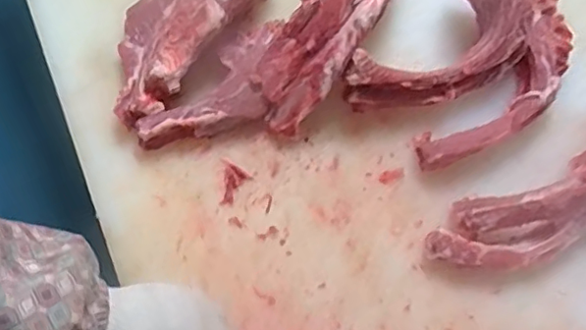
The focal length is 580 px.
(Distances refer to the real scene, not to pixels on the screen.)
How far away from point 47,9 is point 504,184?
1.756 feet

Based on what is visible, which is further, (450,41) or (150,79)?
(450,41)

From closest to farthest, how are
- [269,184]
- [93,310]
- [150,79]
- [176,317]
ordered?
[93,310] < [176,317] < [150,79] < [269,184]

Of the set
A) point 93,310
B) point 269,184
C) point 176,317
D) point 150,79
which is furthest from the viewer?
point 269,184

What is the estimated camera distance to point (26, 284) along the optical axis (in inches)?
15.23

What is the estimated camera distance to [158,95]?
0.587m

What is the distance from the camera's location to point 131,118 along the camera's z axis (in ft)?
1.916

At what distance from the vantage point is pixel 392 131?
64.3 centimetres

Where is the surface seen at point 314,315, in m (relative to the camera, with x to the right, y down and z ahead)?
(0.019, 0.153, 0.601)

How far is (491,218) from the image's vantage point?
603 mm

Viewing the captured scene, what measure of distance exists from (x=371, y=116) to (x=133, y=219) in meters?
0.276

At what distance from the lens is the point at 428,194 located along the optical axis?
0.631m

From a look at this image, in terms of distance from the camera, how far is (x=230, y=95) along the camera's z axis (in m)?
0.598

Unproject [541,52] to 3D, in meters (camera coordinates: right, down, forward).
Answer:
(0.249, -0.116, 0.641)

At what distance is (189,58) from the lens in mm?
572

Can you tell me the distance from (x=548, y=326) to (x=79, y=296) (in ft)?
1.502

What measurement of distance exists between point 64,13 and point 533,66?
0.508 meters

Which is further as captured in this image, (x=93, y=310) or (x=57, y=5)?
(x=57, y=5)

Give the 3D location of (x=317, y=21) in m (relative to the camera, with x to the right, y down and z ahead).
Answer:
(0.022, -0.142, 0.579)

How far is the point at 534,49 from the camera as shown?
64.0 centimetres

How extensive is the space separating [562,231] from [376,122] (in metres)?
0.204

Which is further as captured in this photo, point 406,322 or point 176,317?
point 406,322

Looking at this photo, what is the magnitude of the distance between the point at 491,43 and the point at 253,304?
0.351 metres
